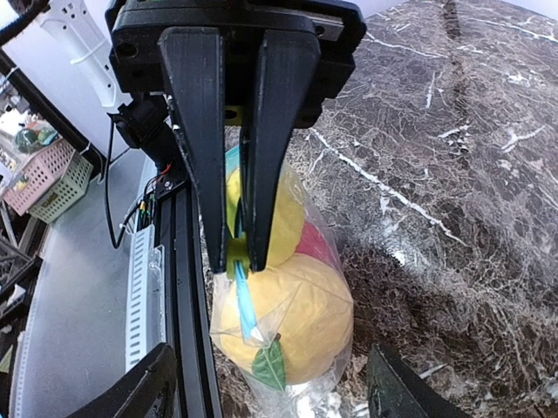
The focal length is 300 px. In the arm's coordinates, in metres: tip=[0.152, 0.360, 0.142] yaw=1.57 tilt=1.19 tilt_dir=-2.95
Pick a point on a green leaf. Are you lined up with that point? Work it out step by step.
Green leaf: pixel (270, 365)
Going straight down, the gripper lands at: (353, 387)
Gap right in the image ≈ -0.016 m
Gap up in the image ≈ 0.005 m
Image right, in the arm's axes = (cos(yaw), sin(yaw)) = (cos(1.57), sin(1.57)) = (0.001, 1.000)
Image up, in the arm's axes = (-sin(yaw), cos(yaw)) = (-1.000, 0.001)
Move = gap right * image right + gap up * image up = -0.016 * (0.001, 1.000) + 0.005 * (-1.000, 0.001) = (-0.005, -0.016) m
New position = tip + move = (0.152, 0.360) + (-0.005, -0.016) = (0.147, 0.344) m
Distance to move = sqrt((-0.005)^2 + (-0.016)^2) = 0.017 m
Lined up (within 0.02 m)? 0.017 < 0.02, so yes
